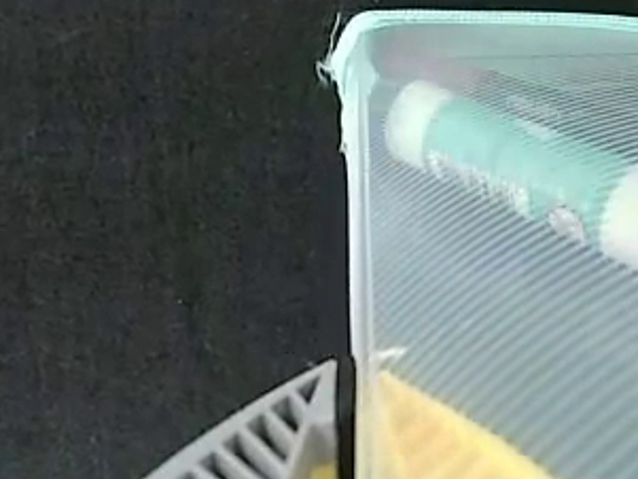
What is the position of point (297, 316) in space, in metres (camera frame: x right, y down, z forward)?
(-0.005, 0.019, 0.241)

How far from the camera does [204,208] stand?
0.237m

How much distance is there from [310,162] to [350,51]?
0.093ft

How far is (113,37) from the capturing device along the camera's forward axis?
0.229 m

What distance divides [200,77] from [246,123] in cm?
1.5

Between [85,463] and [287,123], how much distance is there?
0.103 meters

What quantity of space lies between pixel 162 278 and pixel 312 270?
0.122 ft

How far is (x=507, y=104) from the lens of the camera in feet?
0.663

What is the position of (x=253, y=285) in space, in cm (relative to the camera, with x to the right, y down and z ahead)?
(-1.6, 1.1, 24.0)

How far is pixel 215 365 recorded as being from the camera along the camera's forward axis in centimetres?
24.6

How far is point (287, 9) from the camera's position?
0.223 meters

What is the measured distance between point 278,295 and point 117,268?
0.040 m

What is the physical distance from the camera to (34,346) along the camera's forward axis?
0.818 feet

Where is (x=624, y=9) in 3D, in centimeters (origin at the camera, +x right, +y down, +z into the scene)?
(7.0, -5.3, 21.6)

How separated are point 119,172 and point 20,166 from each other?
2.4 centimetres

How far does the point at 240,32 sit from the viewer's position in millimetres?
226

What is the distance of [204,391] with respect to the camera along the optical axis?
0.248 metres

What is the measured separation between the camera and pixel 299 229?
23.6cm
